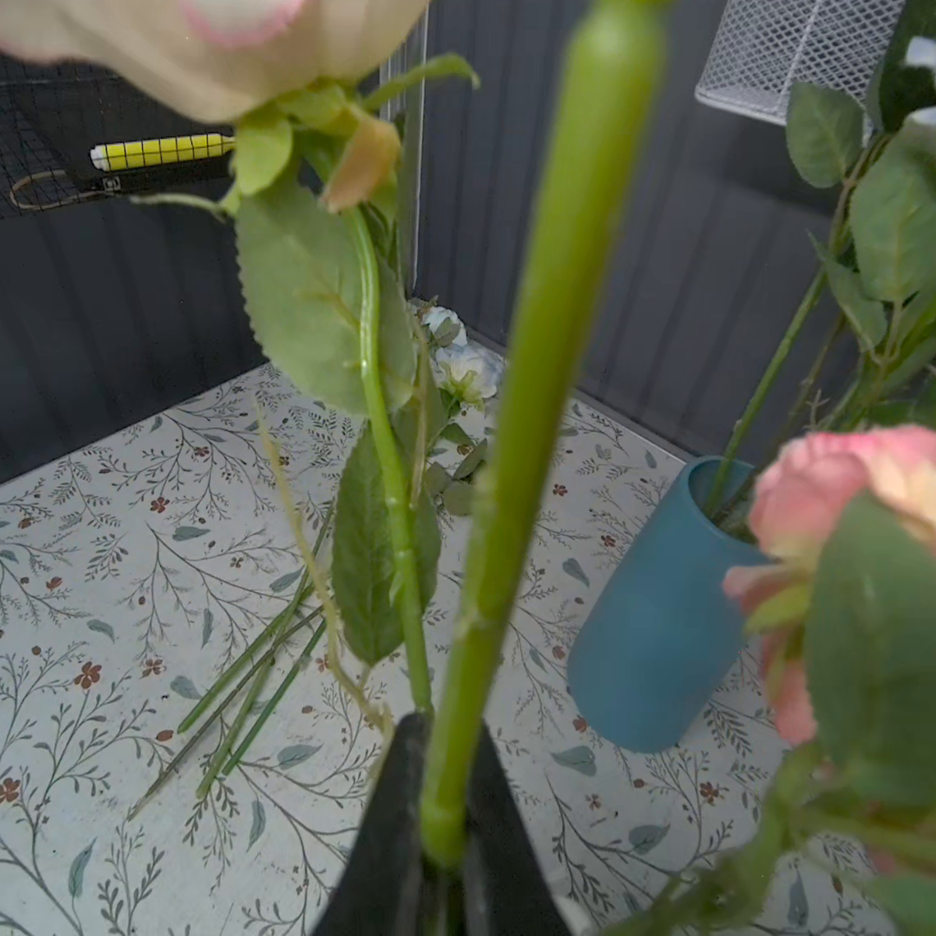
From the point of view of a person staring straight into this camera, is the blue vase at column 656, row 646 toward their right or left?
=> left
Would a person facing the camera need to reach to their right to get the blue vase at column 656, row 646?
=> no
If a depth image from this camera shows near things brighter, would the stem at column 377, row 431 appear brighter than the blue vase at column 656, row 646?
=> yes
